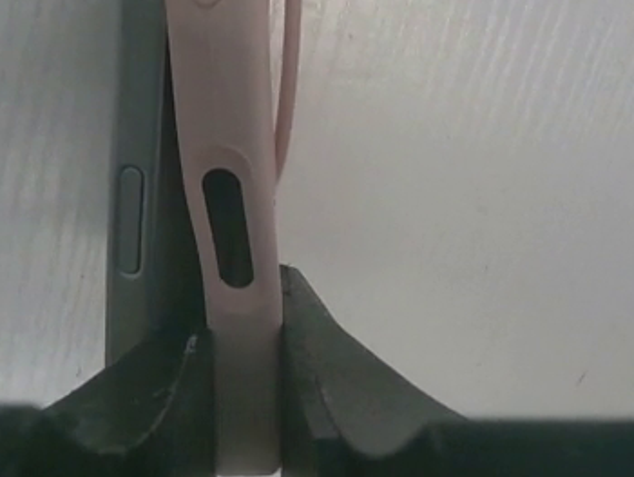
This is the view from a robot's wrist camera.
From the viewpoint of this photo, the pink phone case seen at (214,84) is 0.10 m away.
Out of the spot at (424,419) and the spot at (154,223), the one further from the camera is the spot at (154,223).
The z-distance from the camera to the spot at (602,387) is 0.23 m.
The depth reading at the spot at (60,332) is 0.17 m.
